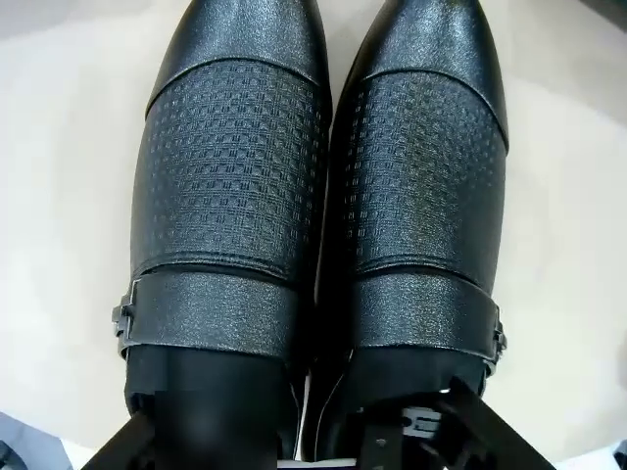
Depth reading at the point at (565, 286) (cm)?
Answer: 19.8
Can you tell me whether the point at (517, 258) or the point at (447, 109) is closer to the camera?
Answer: point at (447, 109)
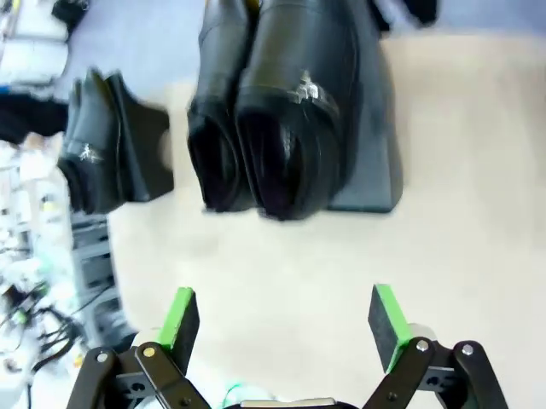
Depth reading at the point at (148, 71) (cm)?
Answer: 198.1
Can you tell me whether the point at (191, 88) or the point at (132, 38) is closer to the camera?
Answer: point at (191, 88)
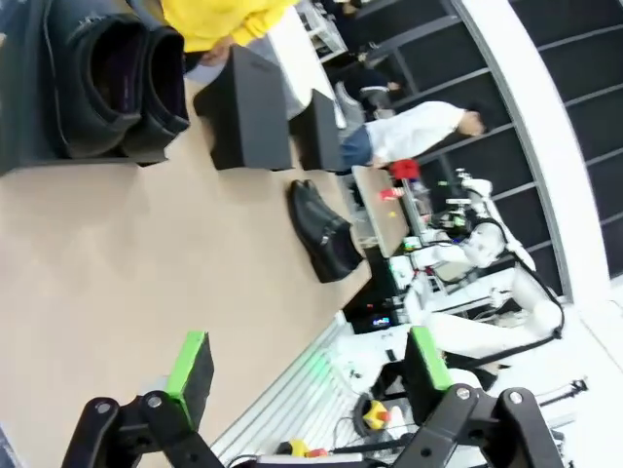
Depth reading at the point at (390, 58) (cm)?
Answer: 424.6
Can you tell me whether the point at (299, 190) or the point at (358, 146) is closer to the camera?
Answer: point at (299, 190)
